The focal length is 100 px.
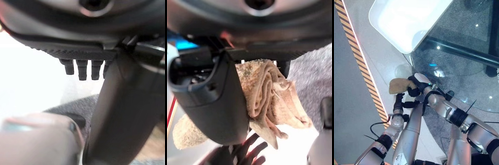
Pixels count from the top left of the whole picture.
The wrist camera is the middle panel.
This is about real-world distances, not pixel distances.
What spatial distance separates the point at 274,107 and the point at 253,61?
0.061 metres

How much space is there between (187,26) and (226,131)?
2.67 inches

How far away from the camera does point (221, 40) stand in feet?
0.186

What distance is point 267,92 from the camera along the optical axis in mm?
99

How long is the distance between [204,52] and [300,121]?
0.411ft

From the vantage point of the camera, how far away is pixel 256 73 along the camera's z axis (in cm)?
8.6

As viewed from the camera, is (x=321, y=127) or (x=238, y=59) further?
(x=321, y=127)

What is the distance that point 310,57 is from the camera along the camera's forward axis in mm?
463

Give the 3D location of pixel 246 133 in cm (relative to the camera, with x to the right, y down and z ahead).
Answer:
(-0.3, 4.6, 9.3)

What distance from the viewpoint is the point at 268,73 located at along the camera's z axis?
0.309 ft

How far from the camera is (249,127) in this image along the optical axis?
10.8cm

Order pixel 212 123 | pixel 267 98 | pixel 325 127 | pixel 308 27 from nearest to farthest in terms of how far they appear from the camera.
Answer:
pixel 308 27 → pixel 212 123 → pixel 267 98 → pixel 325 127

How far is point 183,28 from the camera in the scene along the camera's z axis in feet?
0.157

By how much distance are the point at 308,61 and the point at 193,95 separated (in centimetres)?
51.8

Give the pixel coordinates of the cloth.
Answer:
(266,100)

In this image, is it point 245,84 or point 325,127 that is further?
point 325,127

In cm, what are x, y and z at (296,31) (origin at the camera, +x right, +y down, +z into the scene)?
(2.2, -2.4, 4.9)

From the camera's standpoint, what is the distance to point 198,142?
130 mm
